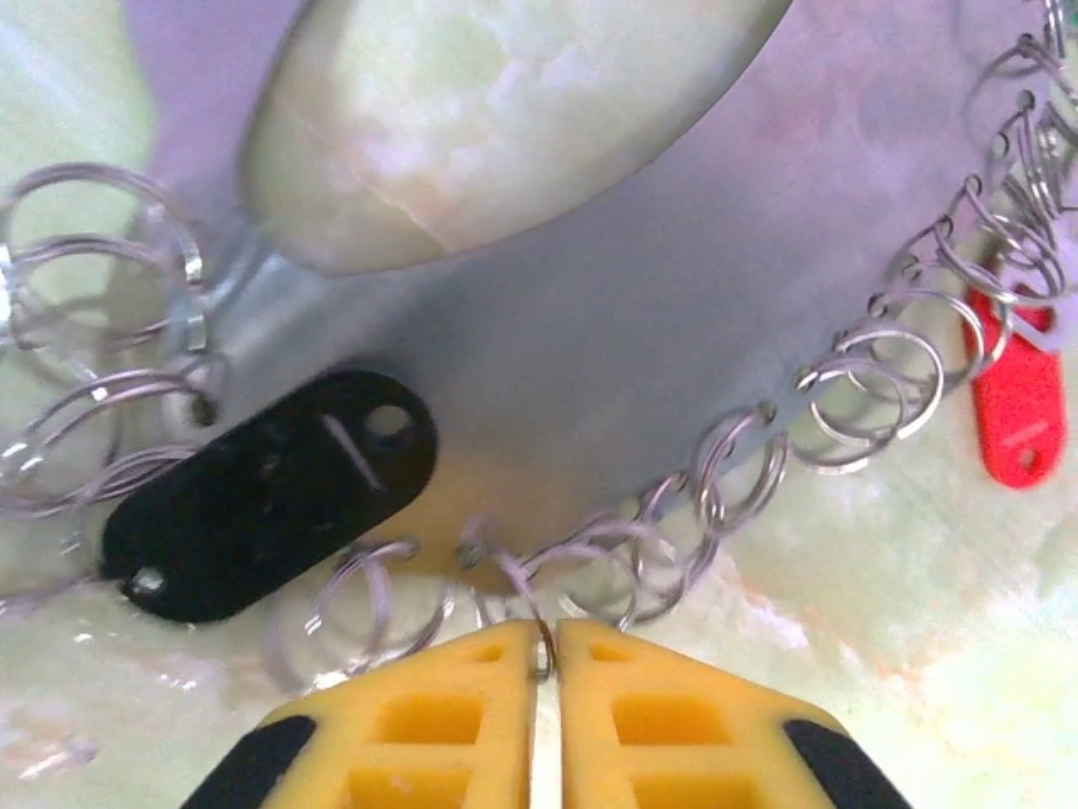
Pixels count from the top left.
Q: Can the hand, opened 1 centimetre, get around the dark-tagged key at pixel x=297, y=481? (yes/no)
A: no
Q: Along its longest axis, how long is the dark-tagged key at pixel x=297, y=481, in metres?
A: 0.047 metres.
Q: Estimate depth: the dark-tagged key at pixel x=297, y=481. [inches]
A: The dark-tagged key at pixel x=297, y=481 sits about 3.6 inches away.
